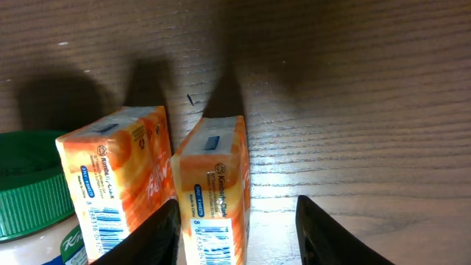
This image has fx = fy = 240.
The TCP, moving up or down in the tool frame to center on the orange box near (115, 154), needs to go 3 cm up.
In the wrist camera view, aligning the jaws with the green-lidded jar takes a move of 8 cm left and 2 cm down.
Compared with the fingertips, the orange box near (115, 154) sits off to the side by 4 cm left.
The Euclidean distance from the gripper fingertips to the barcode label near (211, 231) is 1 cm.
